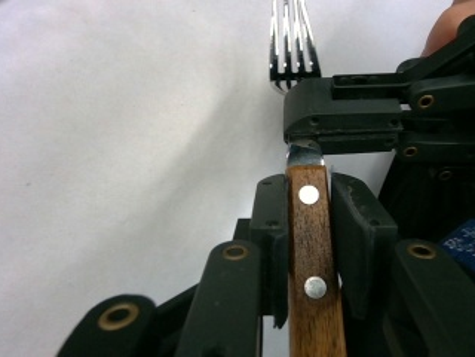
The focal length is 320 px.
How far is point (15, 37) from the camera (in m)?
0.154
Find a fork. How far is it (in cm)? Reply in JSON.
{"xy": [300, 63], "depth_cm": 13.3}
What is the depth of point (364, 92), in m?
0.099
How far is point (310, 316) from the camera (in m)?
0.074
